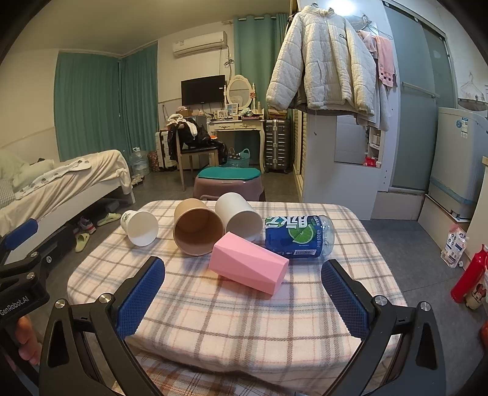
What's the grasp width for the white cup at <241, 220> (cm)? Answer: 6.2
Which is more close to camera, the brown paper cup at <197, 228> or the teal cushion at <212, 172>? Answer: brown paper cup
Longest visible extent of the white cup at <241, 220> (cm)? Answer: 11.1
